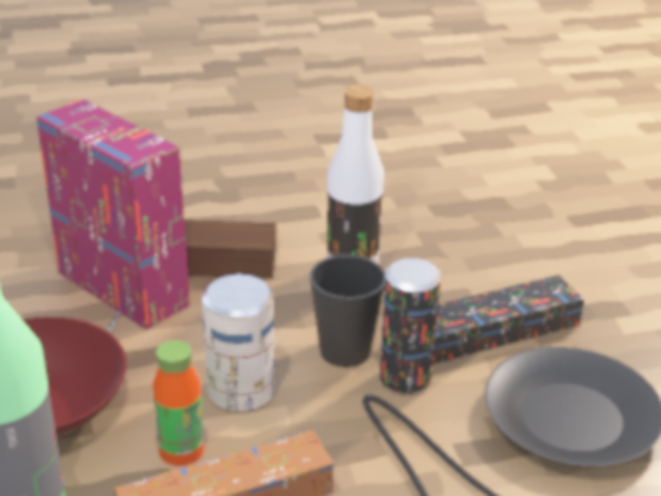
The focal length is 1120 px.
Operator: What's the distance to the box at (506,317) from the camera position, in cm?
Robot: 116 cm
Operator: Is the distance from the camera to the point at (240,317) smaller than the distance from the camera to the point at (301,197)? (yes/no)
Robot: yes
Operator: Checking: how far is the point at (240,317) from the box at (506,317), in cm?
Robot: 30 cm
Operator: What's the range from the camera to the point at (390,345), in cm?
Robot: 108 cm
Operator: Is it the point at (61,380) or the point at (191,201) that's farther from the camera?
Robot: the point at (191,201)
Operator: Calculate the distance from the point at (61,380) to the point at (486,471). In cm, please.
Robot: 43 cm
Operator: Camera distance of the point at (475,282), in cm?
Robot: 128 cm
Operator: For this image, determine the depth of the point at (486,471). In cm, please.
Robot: 103 cm
